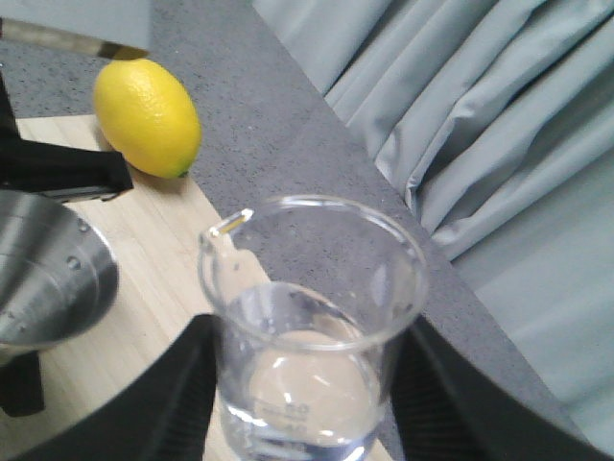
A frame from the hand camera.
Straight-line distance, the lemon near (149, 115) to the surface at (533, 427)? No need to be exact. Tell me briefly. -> They're about 11 inches apart.
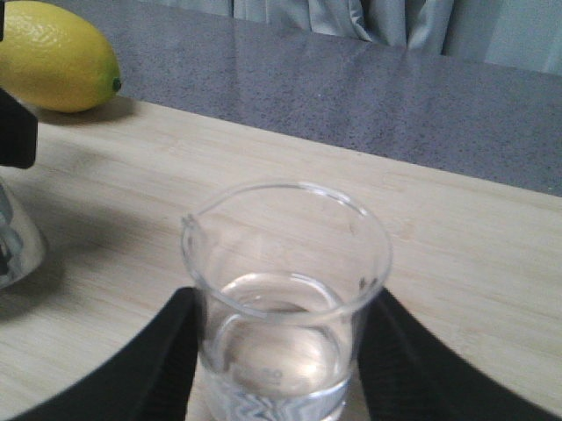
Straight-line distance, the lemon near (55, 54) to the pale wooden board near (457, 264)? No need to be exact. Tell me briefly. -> They're about 9 inches apart.
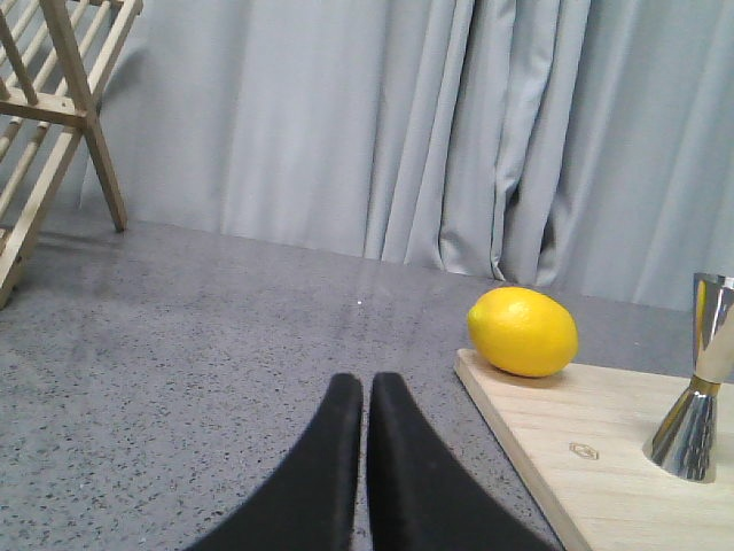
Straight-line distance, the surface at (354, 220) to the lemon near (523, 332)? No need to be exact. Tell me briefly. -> They're about 16 inches apart.
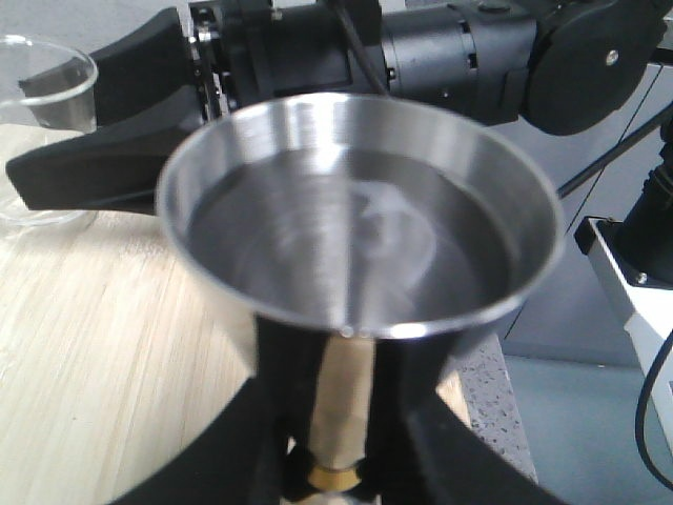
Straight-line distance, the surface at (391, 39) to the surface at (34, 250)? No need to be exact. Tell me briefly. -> They're about 7 inches apart.
